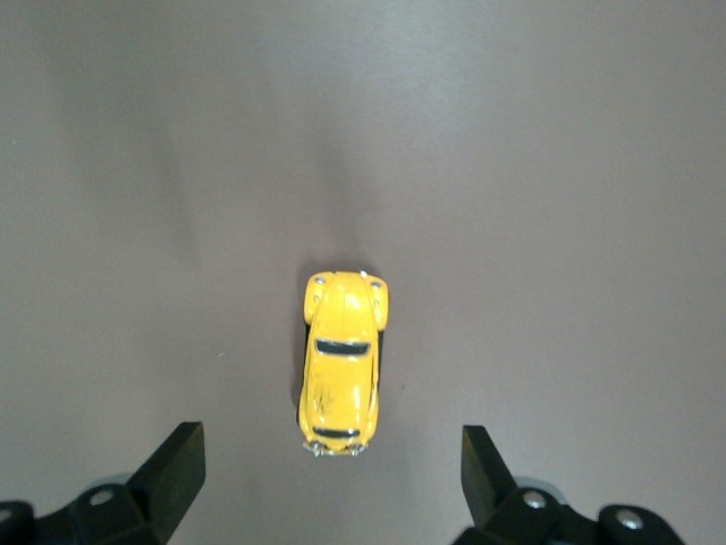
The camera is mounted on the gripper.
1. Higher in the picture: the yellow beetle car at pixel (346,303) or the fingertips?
the yellow beetle car at pixel (346,303)
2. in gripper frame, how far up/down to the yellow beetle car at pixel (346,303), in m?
0.035 up
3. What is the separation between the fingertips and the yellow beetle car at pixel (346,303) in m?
0.084
